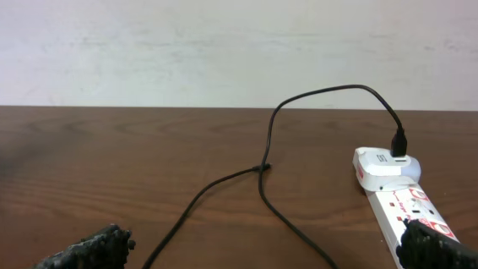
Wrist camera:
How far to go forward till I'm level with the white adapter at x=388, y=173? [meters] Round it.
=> 0.21 meters
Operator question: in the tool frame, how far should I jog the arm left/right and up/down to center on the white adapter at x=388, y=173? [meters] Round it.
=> Right: 0.15 meters, down: 0.08 meters
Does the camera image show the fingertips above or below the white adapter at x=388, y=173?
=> Below
